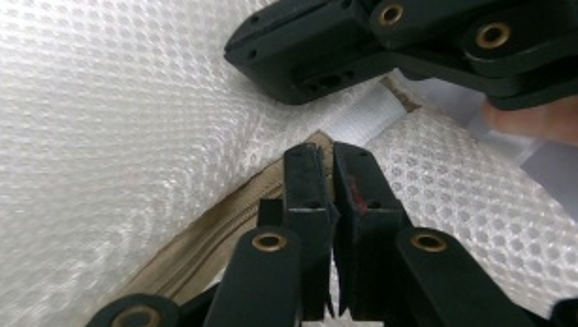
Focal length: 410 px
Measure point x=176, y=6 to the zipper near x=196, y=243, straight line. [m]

0.088 m

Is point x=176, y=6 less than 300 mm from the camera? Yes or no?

Yes

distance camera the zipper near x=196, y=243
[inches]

4.5 in

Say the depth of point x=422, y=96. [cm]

15.3 cm

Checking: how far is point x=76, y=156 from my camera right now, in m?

0.119 m

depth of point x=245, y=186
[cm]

12.6 cm

